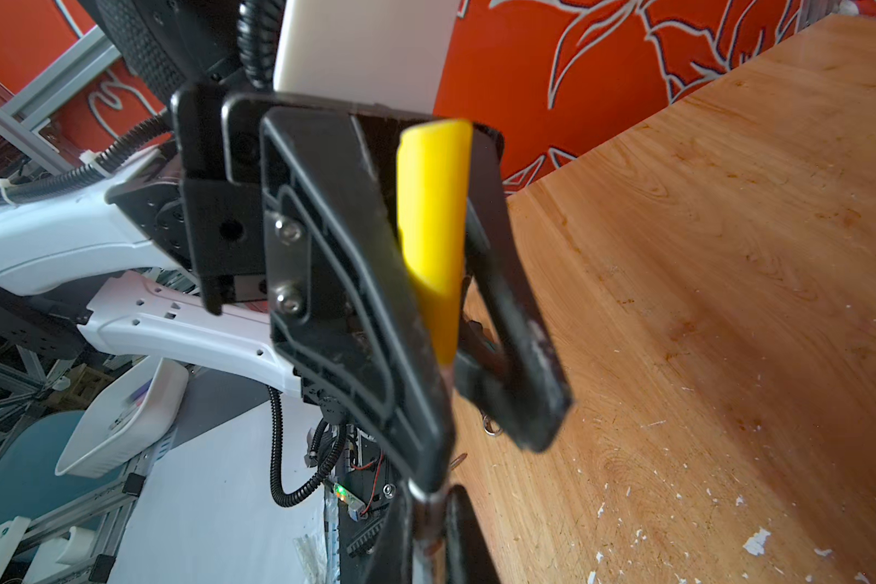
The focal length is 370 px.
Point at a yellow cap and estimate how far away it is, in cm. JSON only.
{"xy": [436, 145], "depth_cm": 7.4}
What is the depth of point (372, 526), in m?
0.368
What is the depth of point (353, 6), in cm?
10.2
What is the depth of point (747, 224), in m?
0.394
